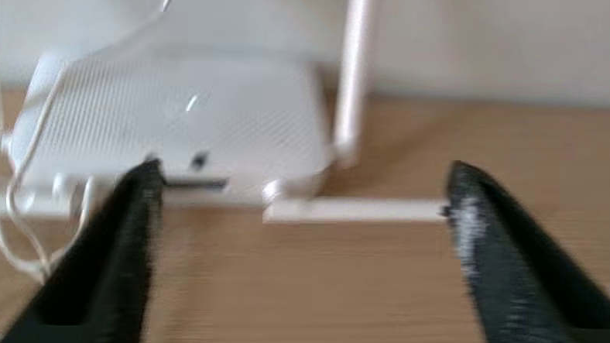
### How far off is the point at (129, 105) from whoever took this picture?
348 mm, roughly.

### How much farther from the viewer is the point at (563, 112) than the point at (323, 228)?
140 mm.

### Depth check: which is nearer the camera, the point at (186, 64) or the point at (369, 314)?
That would be the point at (369, 314).

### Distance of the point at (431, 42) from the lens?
That's 420 mm.

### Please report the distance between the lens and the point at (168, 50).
I'd say 371 mm.

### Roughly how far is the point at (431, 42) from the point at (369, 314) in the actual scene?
Looks like 230 mm.

